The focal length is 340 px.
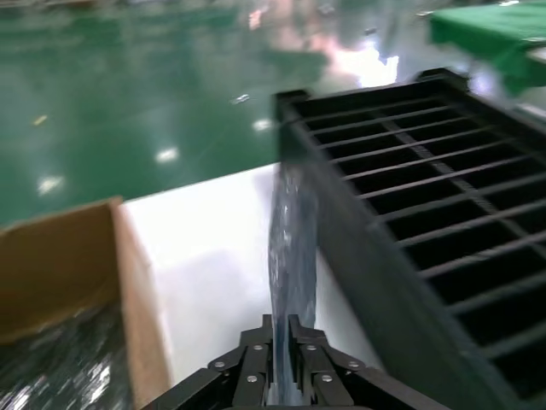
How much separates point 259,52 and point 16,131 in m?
2.292

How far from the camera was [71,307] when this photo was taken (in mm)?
404

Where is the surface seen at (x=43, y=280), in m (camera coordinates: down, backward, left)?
(0.086, -0.368, 0.253)

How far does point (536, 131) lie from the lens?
0.439 meters

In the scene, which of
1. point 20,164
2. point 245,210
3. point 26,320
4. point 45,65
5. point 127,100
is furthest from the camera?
point 45,65

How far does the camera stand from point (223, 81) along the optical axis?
2.929 meters

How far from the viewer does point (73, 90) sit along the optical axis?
9.291ft

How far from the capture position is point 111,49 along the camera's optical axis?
3.637 m

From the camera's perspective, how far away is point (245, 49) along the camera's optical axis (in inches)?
140.11

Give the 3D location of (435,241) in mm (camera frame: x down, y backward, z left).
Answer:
(39, -343, -169)

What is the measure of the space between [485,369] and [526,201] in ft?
0.871

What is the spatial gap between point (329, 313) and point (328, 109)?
1.019 ft

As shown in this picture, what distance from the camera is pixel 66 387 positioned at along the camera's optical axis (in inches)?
13.55

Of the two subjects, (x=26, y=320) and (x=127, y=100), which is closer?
(x=26, y=320)

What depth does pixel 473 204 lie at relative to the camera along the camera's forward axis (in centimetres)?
38.5

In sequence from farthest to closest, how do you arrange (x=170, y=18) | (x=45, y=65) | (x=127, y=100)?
1. (x=170, y=18)
2. (x=45, y=65)
3. (x=127, y=100)

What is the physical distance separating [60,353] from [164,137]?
2.018 metres

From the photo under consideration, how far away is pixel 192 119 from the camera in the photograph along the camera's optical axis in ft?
7.961

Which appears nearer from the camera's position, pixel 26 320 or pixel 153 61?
pixel 26 320

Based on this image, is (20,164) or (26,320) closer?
(26,320)

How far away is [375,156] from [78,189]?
1.857m

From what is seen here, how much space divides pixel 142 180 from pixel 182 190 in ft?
4.671

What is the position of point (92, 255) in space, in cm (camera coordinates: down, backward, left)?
(5.9, -37.4, 20.0)
